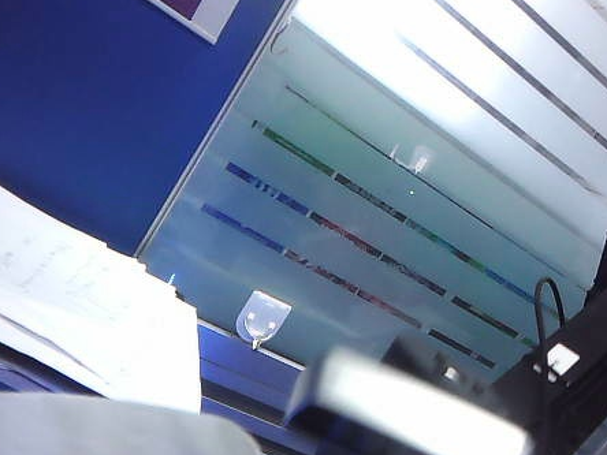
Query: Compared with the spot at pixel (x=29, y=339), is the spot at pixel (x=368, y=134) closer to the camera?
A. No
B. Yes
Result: A. No
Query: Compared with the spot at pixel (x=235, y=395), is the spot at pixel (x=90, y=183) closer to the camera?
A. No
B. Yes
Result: B. Yes
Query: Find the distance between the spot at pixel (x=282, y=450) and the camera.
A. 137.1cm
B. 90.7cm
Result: B. 90.7cm
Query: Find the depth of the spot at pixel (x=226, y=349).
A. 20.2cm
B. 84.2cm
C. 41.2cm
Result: B. 84.2cm
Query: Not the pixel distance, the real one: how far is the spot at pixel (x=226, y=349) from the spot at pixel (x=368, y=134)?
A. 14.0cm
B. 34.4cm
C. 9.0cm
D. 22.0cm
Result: B. 34.4cm
